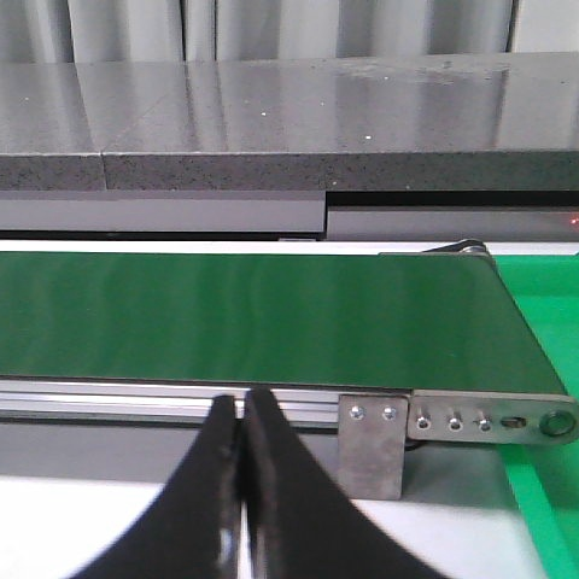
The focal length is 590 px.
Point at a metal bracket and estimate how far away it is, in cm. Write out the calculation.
Location: (374, 445)
Opposite edges: (338, 445), (405, 449)
Size in the image = sqrt((405 - 338)^2 + (449 - 445)^2) = 67 px
Physical size: about 3.3 cm
Distance from the camera = focal length * physical size / size in the image = 590 * 3.3 / 67 = 29.1 cm
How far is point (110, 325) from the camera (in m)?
0.352
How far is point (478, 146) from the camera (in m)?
0.553
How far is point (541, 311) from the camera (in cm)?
46.8
